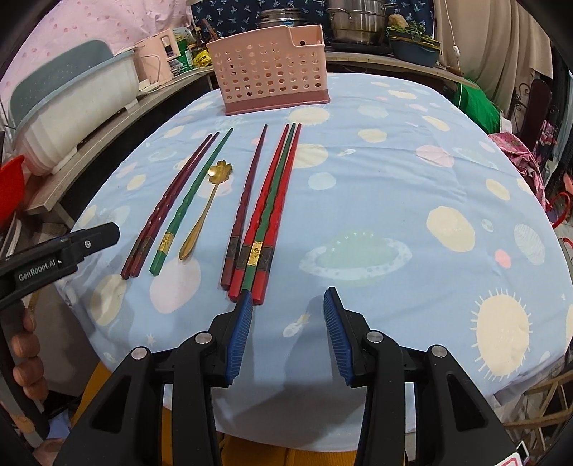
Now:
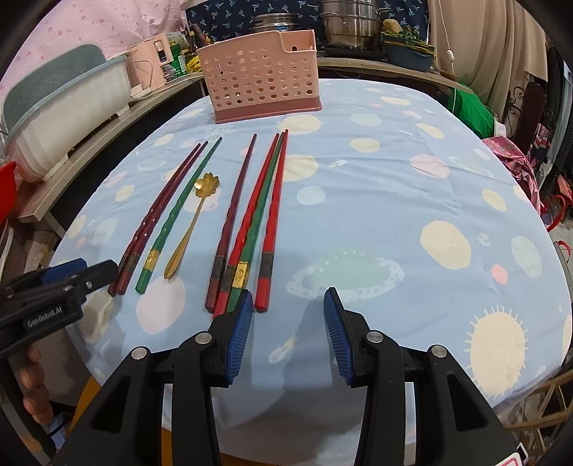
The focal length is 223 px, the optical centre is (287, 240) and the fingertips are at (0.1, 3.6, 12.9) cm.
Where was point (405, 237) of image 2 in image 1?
[411, 221]
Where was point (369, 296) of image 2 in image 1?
[378, 274]
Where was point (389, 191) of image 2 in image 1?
[396, 178]
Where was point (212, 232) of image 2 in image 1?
[227, 216]
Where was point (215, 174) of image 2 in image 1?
[228, 162]
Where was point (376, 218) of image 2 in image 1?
[384, 202]
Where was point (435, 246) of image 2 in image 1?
[440, 230]
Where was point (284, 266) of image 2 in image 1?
[297, 245]
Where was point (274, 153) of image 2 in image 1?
[286, 143]
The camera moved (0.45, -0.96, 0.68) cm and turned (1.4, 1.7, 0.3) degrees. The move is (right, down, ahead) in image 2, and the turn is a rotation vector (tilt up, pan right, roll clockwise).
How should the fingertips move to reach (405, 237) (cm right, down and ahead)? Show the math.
Same point in image 1: (411, 221)
Lens distortion: too large to triangulate
Estimated depth ≈ 14.7 cm
Right of the camera ≈ 8.6 cm
Down from the camera ≈ -0.3 cm
Offset = (right, down, depth) - fingertips = (8.6, -0.3, 14.7) - (0.1, 3.6, 12.9) = (8.5, -3.9, 1.8) cm
If I closed now, would that point be between the fingertips? no
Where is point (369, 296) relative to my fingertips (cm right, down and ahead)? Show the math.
Same point in image 1: (378, 274)
Lens distortion: too large to triangulate
Estimated depth ≈ 12.5 cm
Right of the camera ≈ 4.9 cm
Down from the camera ≈ 3.4 cm
Offset = (right, down, depth) - fingertips = (4.9, 3.4, 12.5) - (0.1, 3.6, 12.9) = (4.8, -0.2, -0.4) cm
If I closed now, would that point be between the fingertips? maybe
